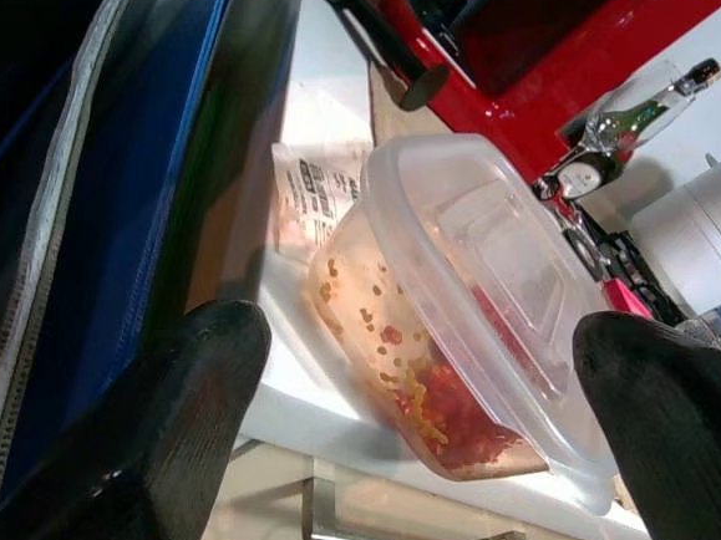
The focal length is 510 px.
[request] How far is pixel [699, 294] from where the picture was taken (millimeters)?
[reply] ~669 mm
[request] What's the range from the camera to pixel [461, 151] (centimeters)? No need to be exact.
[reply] ~23 cm
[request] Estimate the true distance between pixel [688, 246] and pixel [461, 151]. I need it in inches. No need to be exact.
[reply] ~22 in
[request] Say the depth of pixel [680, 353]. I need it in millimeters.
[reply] ~73 mm
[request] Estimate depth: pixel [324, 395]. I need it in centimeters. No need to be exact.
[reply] ~20 cm
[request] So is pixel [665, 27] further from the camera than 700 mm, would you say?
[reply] no
